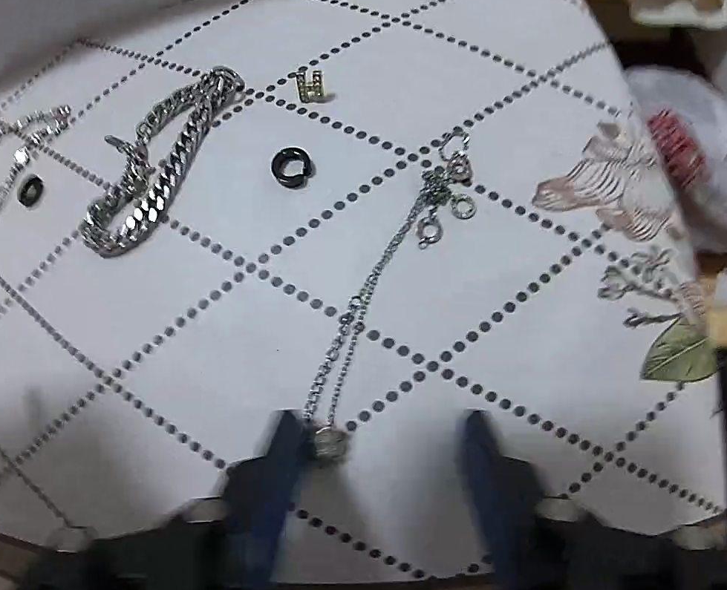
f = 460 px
Depth to the surface at (631, 499), please.

around 116 mm

quick check: the surface at (263, 478) or the surface at (412, 497) closer to cam?

the surface at (263, 478)

Report the point-to-point distance between the surface at (263, 478) and the surface at (51, 243).

around 134 mm

camera to the surface at (51, 243) distance pls

around 151 mm

What's the camera depth reading for the surface at (480, 446)?

around 97 mm

